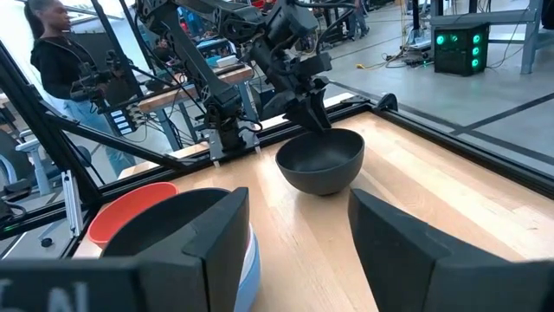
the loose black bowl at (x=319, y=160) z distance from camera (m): 0.537
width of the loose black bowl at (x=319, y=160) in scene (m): 0.133
